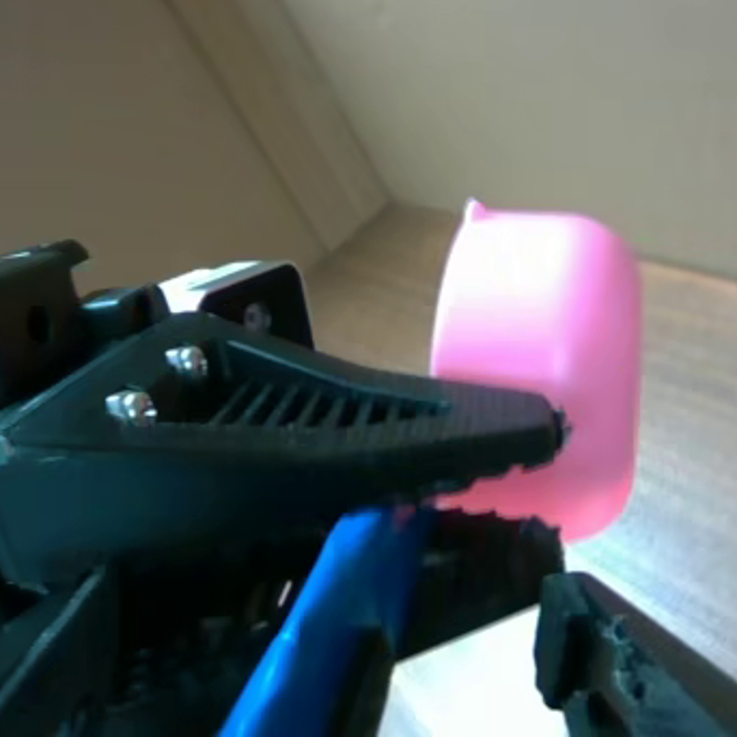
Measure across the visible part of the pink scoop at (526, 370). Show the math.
Actual span ≈ 3.8 cm
Endpoints: (431, 364), (639, 378)
Span in the image = √((639 − 431)² + (378 − 364)²) = 208 px
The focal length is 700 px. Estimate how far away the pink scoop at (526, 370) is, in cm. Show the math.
Depth = focal length × actual span / span in the image = 700 × 3.8 / 208 = 12.8 cm
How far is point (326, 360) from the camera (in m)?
0.13
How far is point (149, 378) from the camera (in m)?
0.11
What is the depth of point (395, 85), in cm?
70.8
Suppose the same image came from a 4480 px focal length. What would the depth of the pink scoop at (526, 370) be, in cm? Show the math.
Depth = focal length × actual span / span in the image = 4480 × 3.8 / 208 = 81.8 cm
